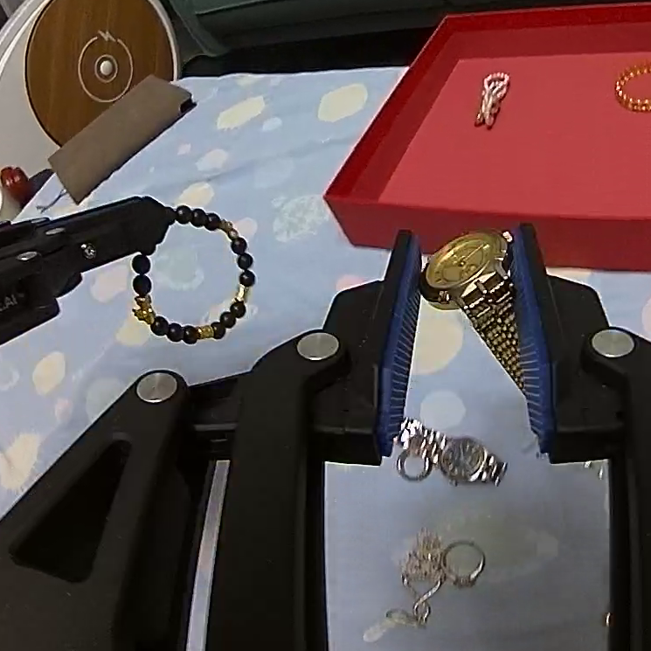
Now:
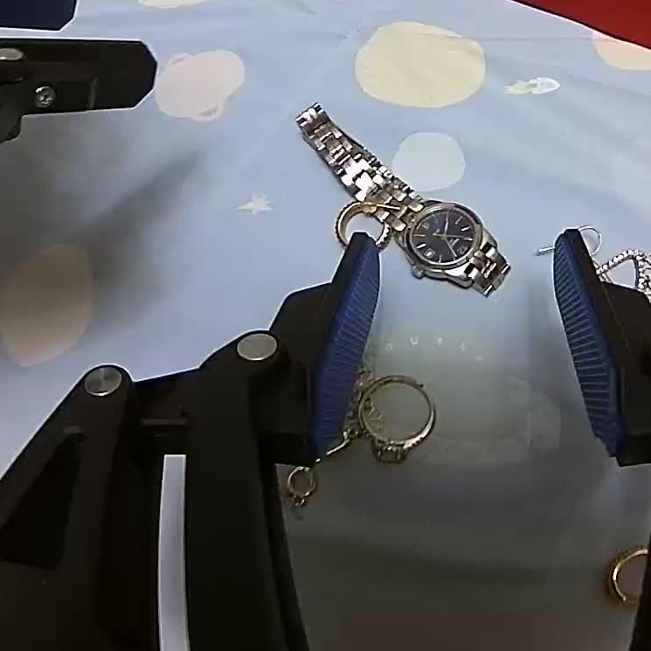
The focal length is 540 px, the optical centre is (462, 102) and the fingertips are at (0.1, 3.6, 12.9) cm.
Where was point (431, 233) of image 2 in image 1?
[454, 458]
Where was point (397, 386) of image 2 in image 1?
[459, 547]
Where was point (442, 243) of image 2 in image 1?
[462, 462]
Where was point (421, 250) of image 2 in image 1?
[451, 470]
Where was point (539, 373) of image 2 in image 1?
[538, 519]
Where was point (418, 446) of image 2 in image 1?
[479, 576]
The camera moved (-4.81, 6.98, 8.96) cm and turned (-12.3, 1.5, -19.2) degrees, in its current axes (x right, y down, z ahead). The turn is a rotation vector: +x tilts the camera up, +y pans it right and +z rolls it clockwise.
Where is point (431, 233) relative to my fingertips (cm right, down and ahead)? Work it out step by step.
Match in image 1: (454, 458)
Lens distortion: too large to triangulate
Depth ≈ 15.7 cm
Right of the camera = (x − centre x) × depth ÷ focal length = (431 − 462) × 15.7 ÷ 540 = -0.9 cm
Down from the camera = (y − centre y) × depth ÷ focal length = (233 − 102) × 15.7 ÷ 540 = 3.8 cm
From the fingertips = (right, down, depth) − fingertips = (-0.9, 3.8, 15.7) − (0.1, 3.6, 12.9) = (-1.0, 0.2, 2.8) cm
Between the fingers? no
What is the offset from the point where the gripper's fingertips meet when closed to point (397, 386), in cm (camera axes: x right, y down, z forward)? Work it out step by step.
Match in image 1: (459, 547)
Lens distortion: too large to triangulate
Depth ≈ 12.7 cm
Right of the camera ≈ -1.7 cm
Down from the camera ≈ 7.5 cm
From the fingertips = (right, down, depth) − fingertips = (-1.7, 7.5, 12.7) − (0.1, 3.6, 12.9) = (-1.8, 3.9, -0.2) cm
Between the fingers? no
